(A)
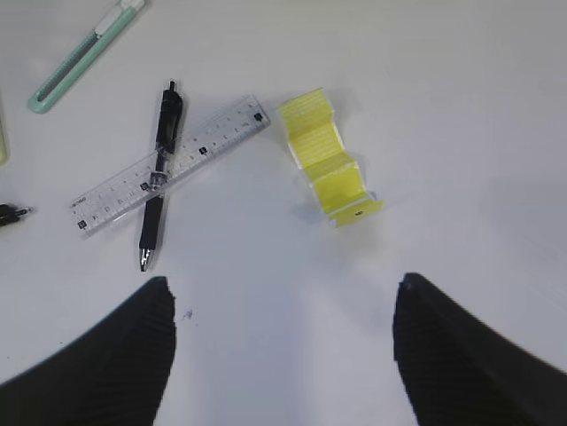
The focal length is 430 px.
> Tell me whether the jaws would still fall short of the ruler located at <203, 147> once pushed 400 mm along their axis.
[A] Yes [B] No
B
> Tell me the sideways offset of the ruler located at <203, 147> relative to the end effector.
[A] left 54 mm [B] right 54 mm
A
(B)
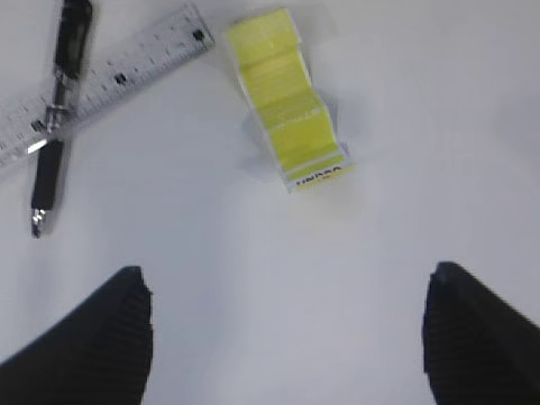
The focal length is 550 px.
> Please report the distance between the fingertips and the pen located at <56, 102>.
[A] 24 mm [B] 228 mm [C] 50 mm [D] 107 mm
B
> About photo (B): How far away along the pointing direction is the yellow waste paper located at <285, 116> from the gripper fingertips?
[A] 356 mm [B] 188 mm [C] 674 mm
B
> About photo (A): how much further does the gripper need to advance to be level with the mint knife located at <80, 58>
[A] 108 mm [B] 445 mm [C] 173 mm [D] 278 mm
D
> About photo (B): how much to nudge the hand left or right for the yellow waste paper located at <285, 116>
Right 4 mm
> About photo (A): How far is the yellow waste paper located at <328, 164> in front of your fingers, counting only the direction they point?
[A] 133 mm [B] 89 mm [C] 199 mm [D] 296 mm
C
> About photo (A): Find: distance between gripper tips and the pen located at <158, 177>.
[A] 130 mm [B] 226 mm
B
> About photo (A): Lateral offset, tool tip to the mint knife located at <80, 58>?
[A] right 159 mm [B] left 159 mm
B
